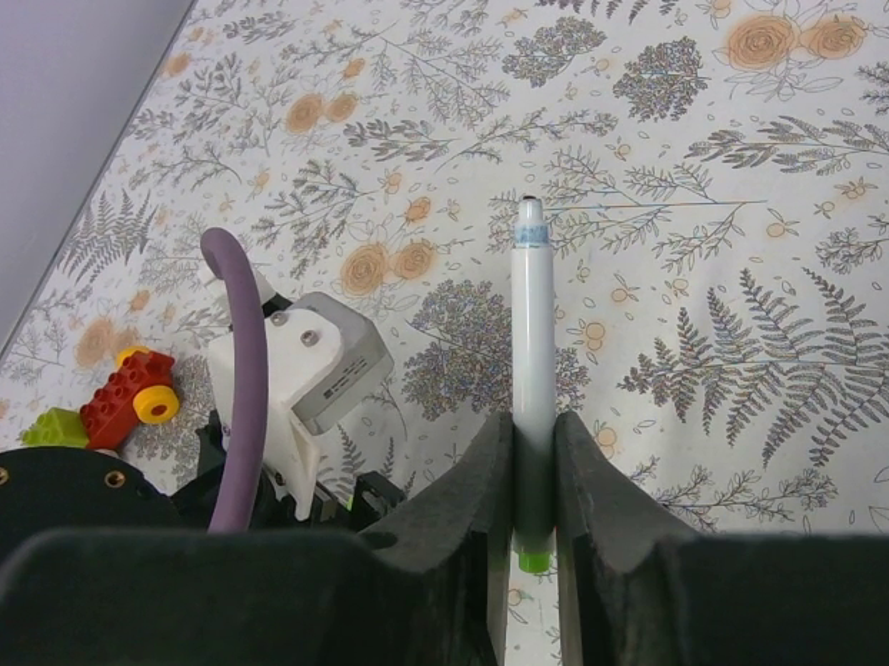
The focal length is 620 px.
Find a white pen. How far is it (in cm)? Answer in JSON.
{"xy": [533, 349], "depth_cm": 13.1}
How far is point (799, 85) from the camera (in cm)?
34.5
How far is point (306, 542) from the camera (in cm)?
3.3
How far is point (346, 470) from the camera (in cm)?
37.7
